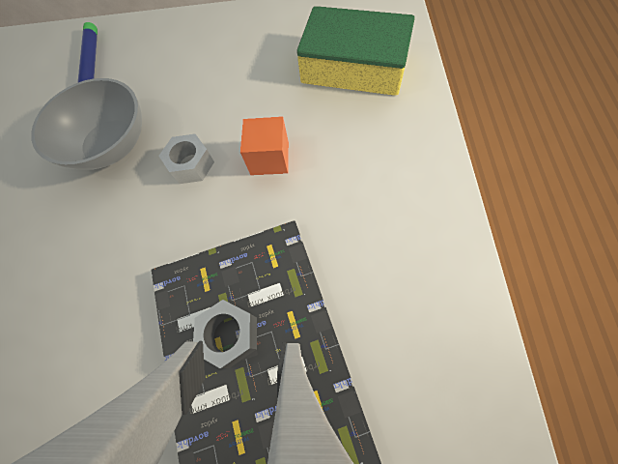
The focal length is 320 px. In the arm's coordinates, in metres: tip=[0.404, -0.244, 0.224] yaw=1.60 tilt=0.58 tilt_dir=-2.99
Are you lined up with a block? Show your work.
Block: pixel (265, 145)
Spot straight below the gripper: (290, 361)
Gap right in the image ≈ -0.025 m
Gap up in the image ≈ 0.167 m
Image right, in the arm's axes = (cos(yaw), sin(yaw)) = (cos(1.60), sin(1.60)) = (-0.029, 1.000)
Image up, in the arm's axes = (-sin(yaw), cos(yaw)) = (-1.000, -0.029)
Move = gap right × image right + gap up × image up = -0.025 × (-0.029, 1.000) + 0.167 × (-1.000, -0.029) = (-0.166, -0.030) m
Goal = tip + move = (0.404, -0.244) + (-0.166, -0.030) = (0.238, -0.274) m
Distance to move = √((-0.166)² + (-0.030)²) = 0.169 m
Lined up (within 0.02 m)? 0.169 ≥ 0.02, so no
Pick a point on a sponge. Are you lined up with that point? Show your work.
Sponge: pixel (354, 49)
Spot straight below the gripper: (290, 361)
Gap right in the image ≈ 0.054 m
Gap up in the image ≈ 0.268 m
Image right, in the arm's axes = (cos(yaw), sin(yaw)) = (cos(1.60), sin(1.60)) = (-0.029, 1.000)
Image up, in the arm's axes = (-sin(yaw), cos(yaw)) = (-1.000, -0.029)
Move = gap right × image right + gap up × image up = 0.054 × (-0.029, 1.000) + 0.268 × (-1.000, -0.029) = (-0.270, 0.046) m
Goal = tip + move = (0.404, -0.244) + (-0.270, 0.046) = (0.134, -0.198) m
Distance to move = √((-0.270)² + 0.046²) = 0.274 m
Lined up (within 0.02 m)? 0.274 ≥ 0.02, so no
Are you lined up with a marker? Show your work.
Marker: pixel (88, 52)
Spot straight below the gripper: (290, 361)
Gap right in the image ≈ -0.243 m
Gap up in the image ≈ 0.321 m
Image right, in the arm's axes = (cos(yaw), sin(yaw)) = (cos(1.60), sin(1.60)) = (-0.029, 1.000)
Image up, in the arm's axes = (-sin(yaw), cos(yaw)) = (-1.000, -0.029)
Move = gap right × image right + gap up × image up = -0.243 × (-0.029, 1.000) + 0.321 × (-1.000, -0.029) = (-0.314, -0.252) m
Goal = tip + move = (0.404, -0.244) + (-0.314, -0.252) = (0.090, -0.496) m
Distance to move = √((-0.314)² + (-0.252)²) = 0.403 m
Lined up (within 0.02 m)? 0.403 ≥ 0.02, so no
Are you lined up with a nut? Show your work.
Nut: pixel (210, 326)
Spot straight below the gripper: (290, 361)
Gap right in the image ≈ -0.056 m
Gap up in the image ≈ 0.022 m
Image right, in the arm's axes = (cos(yaw), sin(yaw)) = (cos(1.60), sin(1.60)) = (-0.029, 1.000)
Image up, in the arm's axes = (-sin(yaw), cos(yaw)) = (-1.000, -0.029)
Move = gap right × image right + gap up × image up = -0.056 × (-0.029, 1.000) + 0.022 × (-1.000, -0.029) = (-0.020, -0.057) m
Goal = tip + move = (0.404, -0.244) + (-0.020, -0.057) = (0.384, -0.301) m
Distance to move = √((-0.020)² + (-0.057)²) = 0.060 m
Lined up (within 0.02 m)? 0.060 ≥ 0.02, so no
